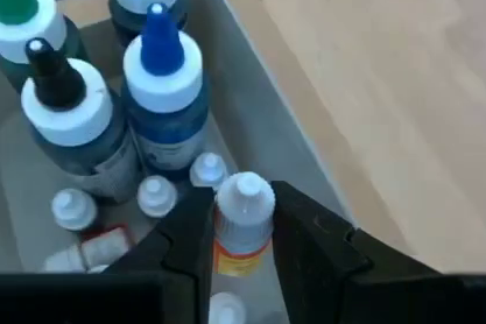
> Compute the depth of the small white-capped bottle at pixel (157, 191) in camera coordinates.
161mm.
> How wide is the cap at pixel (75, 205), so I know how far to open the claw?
19mm.
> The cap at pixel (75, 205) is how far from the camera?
159mm.
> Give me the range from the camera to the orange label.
107mm.
